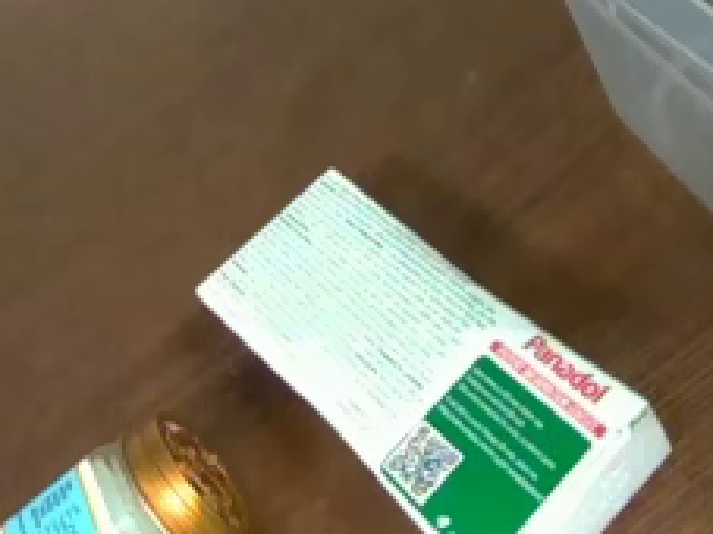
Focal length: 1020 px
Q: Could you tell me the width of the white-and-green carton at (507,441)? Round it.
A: 2 inches
